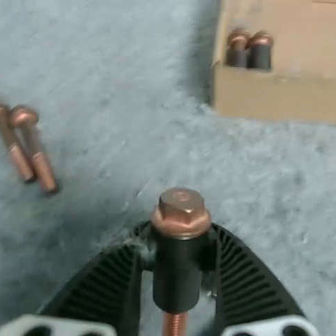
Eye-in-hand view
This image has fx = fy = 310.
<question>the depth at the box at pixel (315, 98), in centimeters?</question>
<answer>21.8 cm</answer>
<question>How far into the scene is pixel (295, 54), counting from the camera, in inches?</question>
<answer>11.5 in</answer>
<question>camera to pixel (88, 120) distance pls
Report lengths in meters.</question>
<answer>0.263 m</answer>
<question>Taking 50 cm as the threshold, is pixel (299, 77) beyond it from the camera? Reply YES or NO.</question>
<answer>NO</answer>
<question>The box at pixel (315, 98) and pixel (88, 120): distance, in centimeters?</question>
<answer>17.6 cm</answer>
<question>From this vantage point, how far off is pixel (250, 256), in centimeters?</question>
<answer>10.1 cm</answer>
